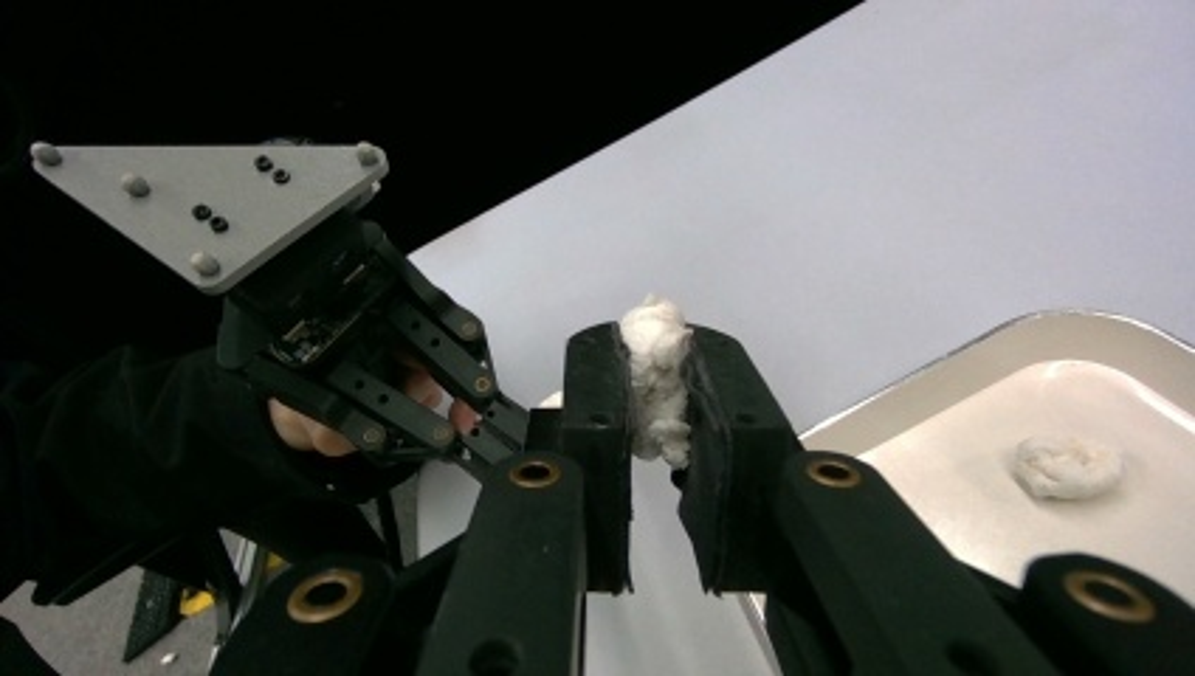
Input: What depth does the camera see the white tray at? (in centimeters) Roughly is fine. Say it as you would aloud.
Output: twenty-one centimetres
